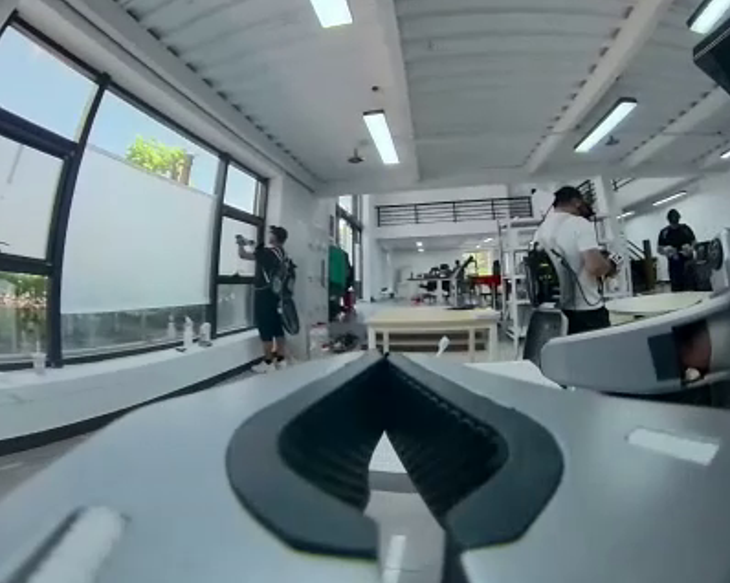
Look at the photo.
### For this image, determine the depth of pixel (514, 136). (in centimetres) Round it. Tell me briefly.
From the lens, pixel (514, 136) is about 293 cm away.

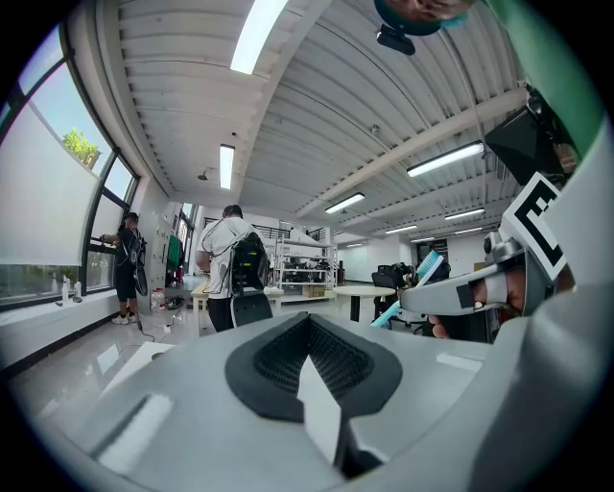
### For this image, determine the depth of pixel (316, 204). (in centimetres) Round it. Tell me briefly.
From the lens, pixel (316, 204) is about 369 cm away.

